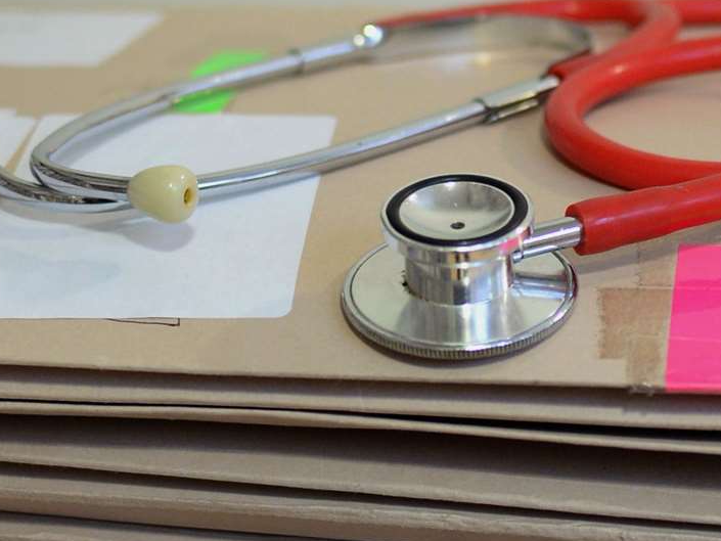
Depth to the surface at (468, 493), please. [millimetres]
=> 398 mm
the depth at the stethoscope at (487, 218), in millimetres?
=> 406 mm
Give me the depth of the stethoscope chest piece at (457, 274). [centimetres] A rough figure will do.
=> 40 cm
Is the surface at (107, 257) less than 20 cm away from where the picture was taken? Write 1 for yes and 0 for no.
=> 0
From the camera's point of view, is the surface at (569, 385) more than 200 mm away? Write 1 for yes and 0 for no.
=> 1
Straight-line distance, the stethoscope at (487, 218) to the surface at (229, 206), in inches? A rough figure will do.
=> 3 in
